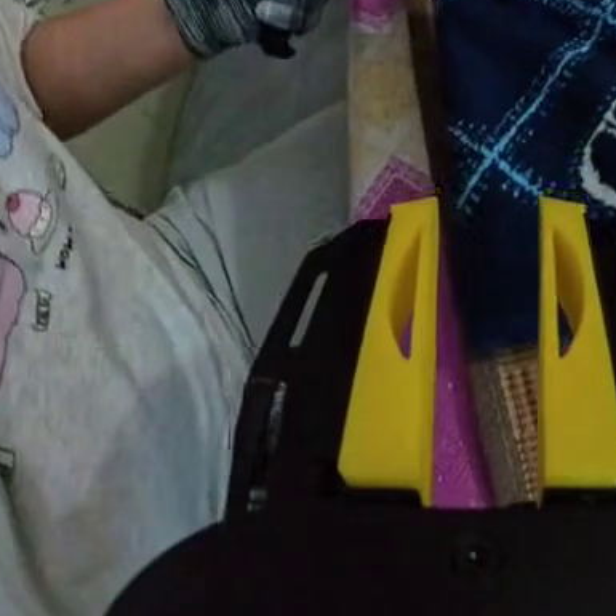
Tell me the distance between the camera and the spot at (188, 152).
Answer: Looking through the camera, the spot at (188, 152) is about 176.2 cm away.
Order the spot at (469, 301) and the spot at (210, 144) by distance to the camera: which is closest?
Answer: When the spot at (469, 301) and the spot at (210, 144) are compared by distance to the camera, the closer is the spot at (469, 301).
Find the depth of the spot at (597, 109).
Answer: From where the picture was taken, the spot at (597, 109) is about 20.5 cm away.
